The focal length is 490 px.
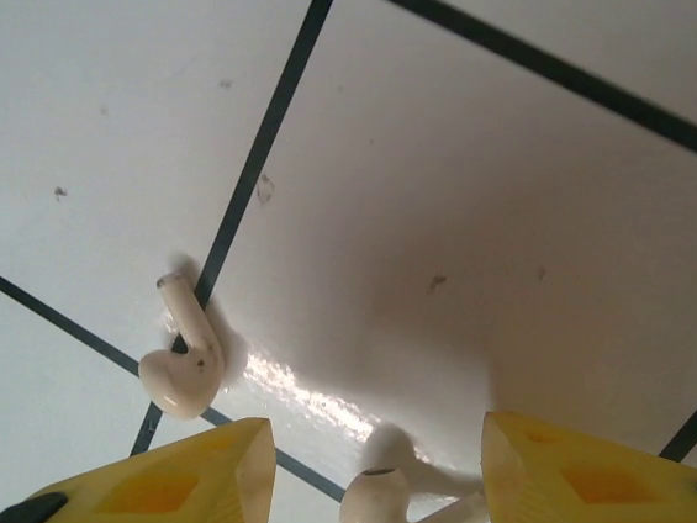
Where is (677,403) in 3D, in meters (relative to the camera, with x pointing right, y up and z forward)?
(0.062, -0.027, 0.089)

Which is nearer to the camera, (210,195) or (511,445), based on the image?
(511,445)

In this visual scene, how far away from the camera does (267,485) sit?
3.54 inches

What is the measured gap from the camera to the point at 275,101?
97 millimetres

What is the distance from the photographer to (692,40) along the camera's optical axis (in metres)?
0.076

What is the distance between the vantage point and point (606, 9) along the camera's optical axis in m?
0.078

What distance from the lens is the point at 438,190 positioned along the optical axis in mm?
92

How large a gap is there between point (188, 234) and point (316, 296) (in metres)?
0.032

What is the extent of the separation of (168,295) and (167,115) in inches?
1.52

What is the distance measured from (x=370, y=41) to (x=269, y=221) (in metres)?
0.041

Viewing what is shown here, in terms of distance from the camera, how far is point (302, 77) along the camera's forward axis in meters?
0.094

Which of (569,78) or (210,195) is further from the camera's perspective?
(210,195)

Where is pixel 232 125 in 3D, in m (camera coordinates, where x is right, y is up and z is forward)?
(-0.024, 0.028, 0.100)

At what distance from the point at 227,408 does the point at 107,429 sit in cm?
3.7

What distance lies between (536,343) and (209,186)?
0.074m

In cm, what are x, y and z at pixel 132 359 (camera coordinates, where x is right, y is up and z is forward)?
(-5.3, -2.4, 12.1)

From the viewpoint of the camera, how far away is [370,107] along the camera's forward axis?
0.302 feet

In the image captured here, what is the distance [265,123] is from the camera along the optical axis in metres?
0.098

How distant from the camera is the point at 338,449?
111mm

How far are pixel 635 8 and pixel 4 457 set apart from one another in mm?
185
